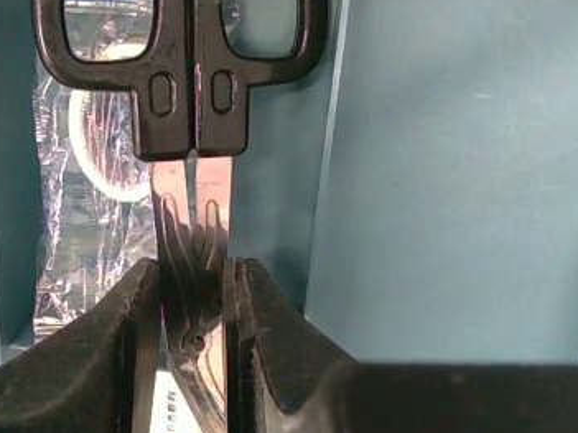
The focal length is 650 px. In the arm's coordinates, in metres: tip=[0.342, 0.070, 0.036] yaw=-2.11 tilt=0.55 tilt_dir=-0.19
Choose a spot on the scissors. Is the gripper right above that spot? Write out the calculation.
Scissors: pixel (188, 83)
Going straight down, the gripper lands at: (193, 269)
Error right in the image ≈ -0.001 m
Error up in the image ≈ 0.044 m
Image right, in the arm's axes = (cos(yaw), sin(yaw)) = (cos(-2.11), sin(-2.11)) = (-0.513, -0.858)
Image up, in the arm's axes = (-sin(yaw), cos(yaw)) = (0.858, -0.513)
Move = error right × image right + error up × image up = -0.001 × (-0.513, -0.858) + 0.044 × (0.858, -0.513) = (0.038, -0.022) m
New position = tip + move = (0.342, 0.070) + (0.038, -0.022) = (0.380, 0.048) m
Length of the move = √(0.038² + (-0.022)²) = 0.044 m
Lined up (within 0.02 m)? 0.044 ≥ 0.02, so no
